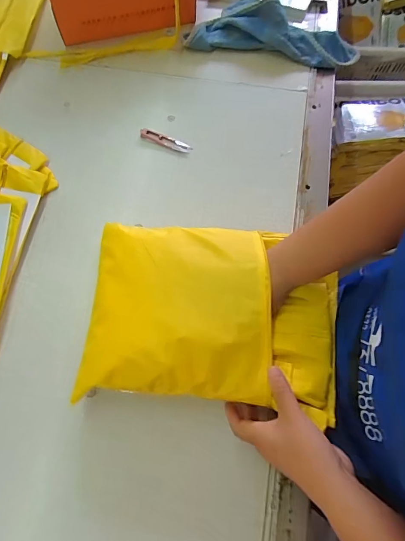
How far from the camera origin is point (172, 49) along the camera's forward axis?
683 mm

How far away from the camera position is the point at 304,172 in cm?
59.1

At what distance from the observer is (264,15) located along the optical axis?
0.662 meters

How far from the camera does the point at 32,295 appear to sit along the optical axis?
49.4 centimetres

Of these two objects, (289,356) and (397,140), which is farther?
(397,140)

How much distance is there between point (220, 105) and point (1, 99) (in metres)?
0.442

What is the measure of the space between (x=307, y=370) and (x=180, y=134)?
1.458ft

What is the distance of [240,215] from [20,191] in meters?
0.374

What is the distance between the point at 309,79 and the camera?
2.202 ft

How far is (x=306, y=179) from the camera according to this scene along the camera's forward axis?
23.08 inches

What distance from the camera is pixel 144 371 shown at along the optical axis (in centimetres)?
40.1

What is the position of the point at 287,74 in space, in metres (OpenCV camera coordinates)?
(0.171, -0.407, 0.675)

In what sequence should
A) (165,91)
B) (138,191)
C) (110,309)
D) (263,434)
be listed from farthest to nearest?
(165,91) > (138,191) > (110,309) > (263,434)

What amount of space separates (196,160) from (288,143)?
0.565ft

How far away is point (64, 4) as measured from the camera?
0.585 m

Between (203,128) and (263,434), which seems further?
(203,128)

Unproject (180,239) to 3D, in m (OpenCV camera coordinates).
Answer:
(-0.034, -0.045, 0.463)

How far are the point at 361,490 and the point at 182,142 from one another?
1.746 ft

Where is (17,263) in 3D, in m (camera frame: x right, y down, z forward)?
(-0.291, -0.012, 0.497)

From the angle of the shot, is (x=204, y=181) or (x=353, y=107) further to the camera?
(x=353, y=107)

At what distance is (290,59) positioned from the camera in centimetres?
68.7

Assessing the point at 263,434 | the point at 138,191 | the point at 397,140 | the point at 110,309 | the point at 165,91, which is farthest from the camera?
the point at 397,140

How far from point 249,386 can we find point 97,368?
7.03 inches
